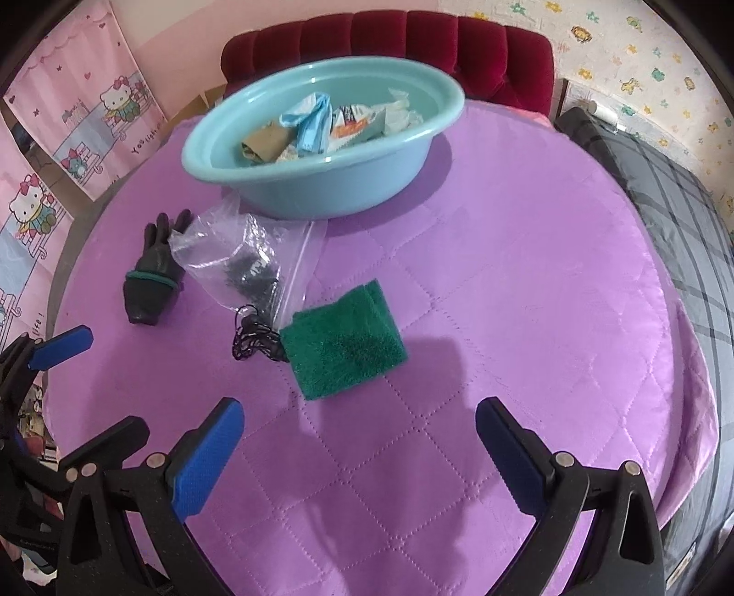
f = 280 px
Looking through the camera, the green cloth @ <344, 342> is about 187 mm away.
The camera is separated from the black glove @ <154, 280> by 207 mm.
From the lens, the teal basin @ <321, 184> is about 180 mm away.
